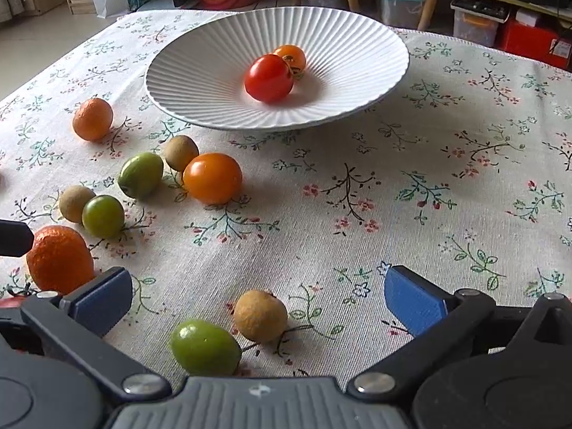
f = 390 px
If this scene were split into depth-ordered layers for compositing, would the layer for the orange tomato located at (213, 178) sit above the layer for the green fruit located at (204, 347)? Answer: no
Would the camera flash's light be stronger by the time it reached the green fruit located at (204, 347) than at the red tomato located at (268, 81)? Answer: yes
